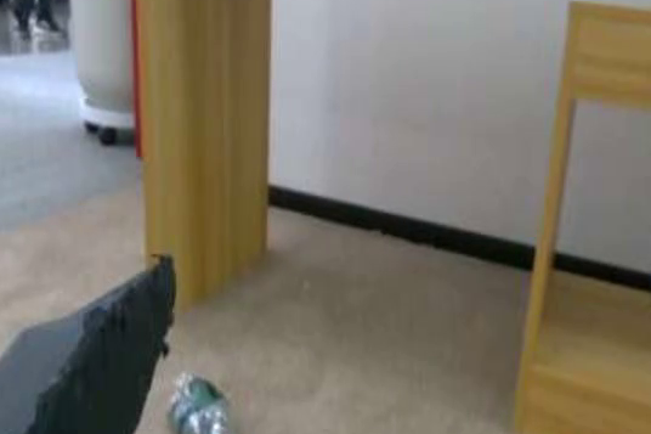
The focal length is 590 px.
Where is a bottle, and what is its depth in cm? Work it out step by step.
Position in the image: (197, 415)
Endpoints: (175, 432), (228, 420)
Span in the image = √((228 − 175)² + (432 − 420)²) = 54 px
Physical span ≈ 7.6 cm
Distance = focal length × physical span / span in the image = 590 × 7.6 / 54 = 83.0 cm
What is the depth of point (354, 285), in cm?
127.0
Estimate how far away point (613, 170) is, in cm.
131.5
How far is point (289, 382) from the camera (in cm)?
95.4
